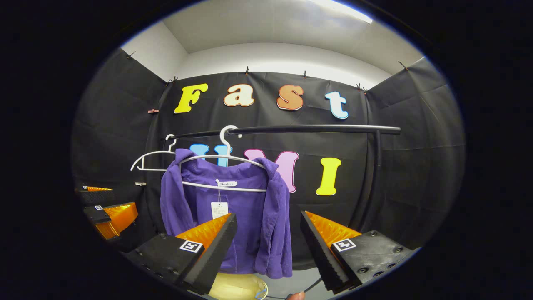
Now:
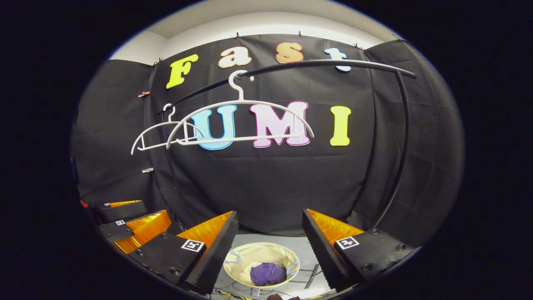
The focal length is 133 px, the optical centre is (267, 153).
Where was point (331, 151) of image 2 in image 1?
[316, 199]
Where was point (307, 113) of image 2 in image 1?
[297, 164]
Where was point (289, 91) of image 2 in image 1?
[282, 140]
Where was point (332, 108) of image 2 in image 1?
[322, 159]
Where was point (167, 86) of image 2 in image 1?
[175, 111]
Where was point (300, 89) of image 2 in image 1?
[293, 139]
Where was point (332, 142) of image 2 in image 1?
[318, 192]
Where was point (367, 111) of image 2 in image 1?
[358, 162]
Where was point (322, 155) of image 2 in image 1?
[306, 203]
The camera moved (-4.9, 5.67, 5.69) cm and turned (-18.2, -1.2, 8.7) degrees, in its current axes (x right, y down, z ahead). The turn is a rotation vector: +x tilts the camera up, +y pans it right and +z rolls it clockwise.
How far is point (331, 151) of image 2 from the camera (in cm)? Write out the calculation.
In image 1: (316, 199)
Lens distortion: too large to triangulate
Depth ≈ 79.4 cm
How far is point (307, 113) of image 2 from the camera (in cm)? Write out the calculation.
In image 1: (297, 164)
Lens distortion: too large to triangulate
Depth ≈ 75.8 cm
